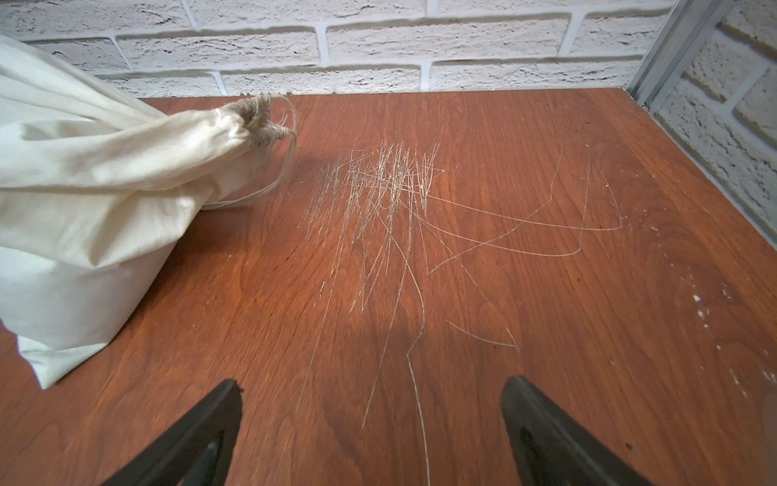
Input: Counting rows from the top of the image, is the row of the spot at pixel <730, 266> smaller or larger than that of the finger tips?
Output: smaller
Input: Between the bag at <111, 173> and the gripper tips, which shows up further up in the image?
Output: the bag at <111, 173>
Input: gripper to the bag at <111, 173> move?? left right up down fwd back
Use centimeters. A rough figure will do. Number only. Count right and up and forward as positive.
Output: (-13, 6, 7)
